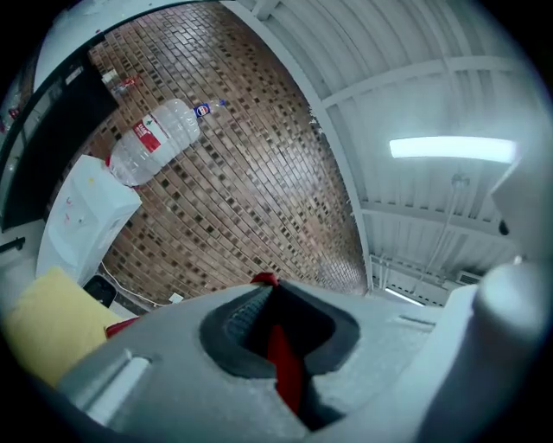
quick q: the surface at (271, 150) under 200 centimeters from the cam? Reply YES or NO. YES
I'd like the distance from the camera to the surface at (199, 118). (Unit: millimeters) 693 millimeters
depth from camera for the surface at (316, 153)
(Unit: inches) 50.9 inches
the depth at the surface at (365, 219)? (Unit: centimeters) 238.7 centimeters
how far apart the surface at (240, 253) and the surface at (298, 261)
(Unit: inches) 27.4 inches
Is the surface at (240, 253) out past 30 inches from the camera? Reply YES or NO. YES
